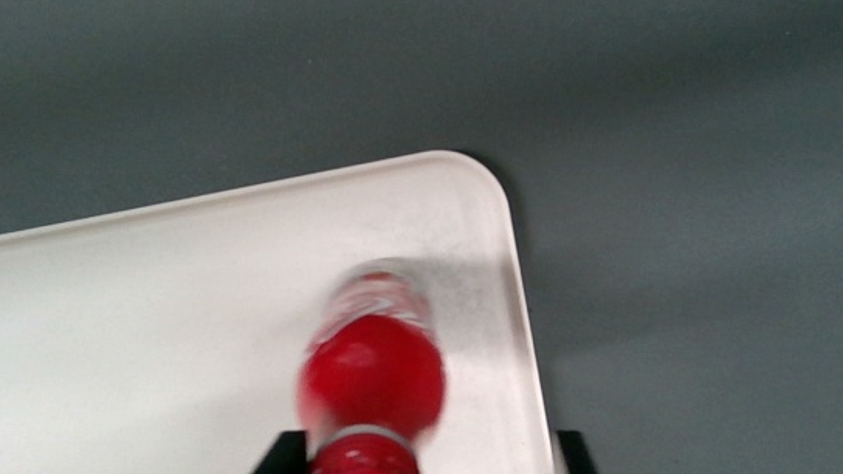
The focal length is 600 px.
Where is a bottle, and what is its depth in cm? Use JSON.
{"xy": [371, 383], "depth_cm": 15.8}
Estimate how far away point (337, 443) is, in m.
0.124
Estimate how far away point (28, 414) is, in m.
0.319
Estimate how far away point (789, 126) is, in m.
0.295
